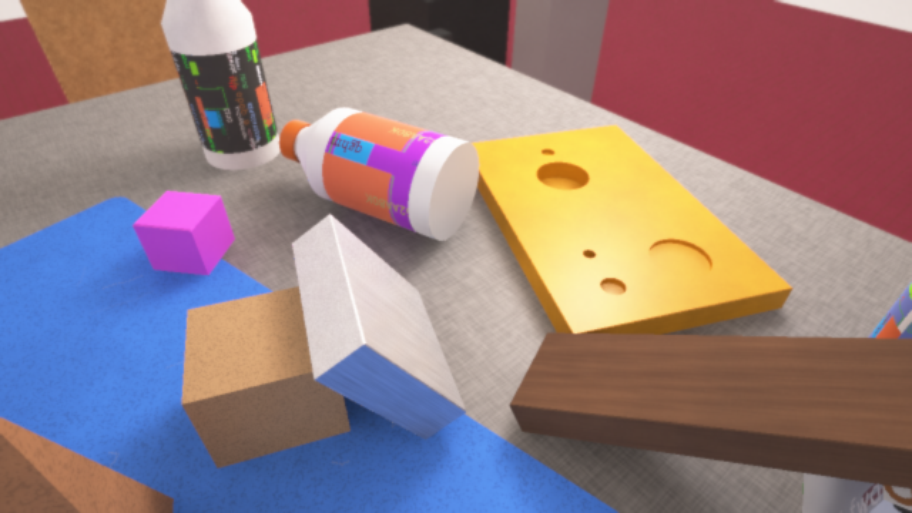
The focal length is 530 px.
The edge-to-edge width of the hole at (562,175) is 40 mm.
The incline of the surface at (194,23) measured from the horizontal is 60 degrees.
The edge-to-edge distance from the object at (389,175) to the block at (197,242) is 57 mm.
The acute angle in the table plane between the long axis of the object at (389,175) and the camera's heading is 61 degrees.
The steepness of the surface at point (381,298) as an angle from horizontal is 57 degrees.
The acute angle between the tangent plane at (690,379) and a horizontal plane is 27 degrees.
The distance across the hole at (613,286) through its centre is 15 mm.
